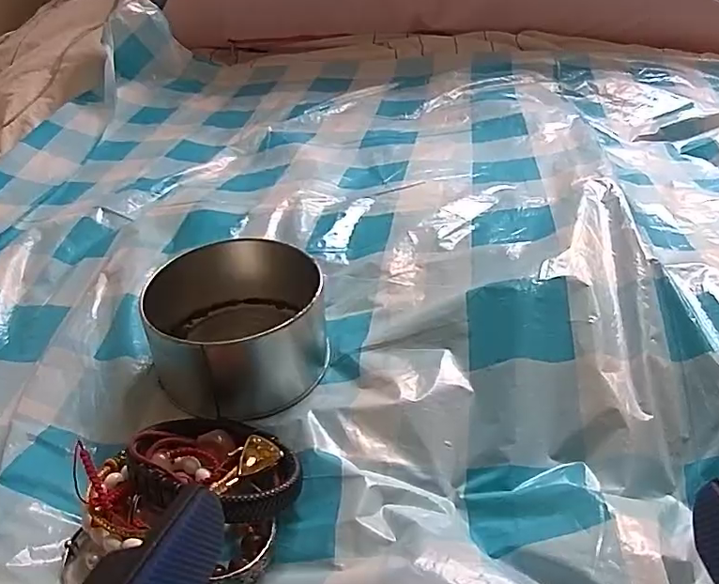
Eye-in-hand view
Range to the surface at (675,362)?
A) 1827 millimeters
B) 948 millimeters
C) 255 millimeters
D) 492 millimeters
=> C
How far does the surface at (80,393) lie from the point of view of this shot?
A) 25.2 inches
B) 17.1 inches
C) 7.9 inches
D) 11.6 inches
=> D
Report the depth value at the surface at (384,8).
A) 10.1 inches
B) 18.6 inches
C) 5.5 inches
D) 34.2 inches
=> D
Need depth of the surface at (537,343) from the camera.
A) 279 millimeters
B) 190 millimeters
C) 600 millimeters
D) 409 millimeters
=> A
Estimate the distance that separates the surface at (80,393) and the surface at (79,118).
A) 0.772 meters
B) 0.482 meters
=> B
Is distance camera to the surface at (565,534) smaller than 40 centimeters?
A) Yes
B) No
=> A
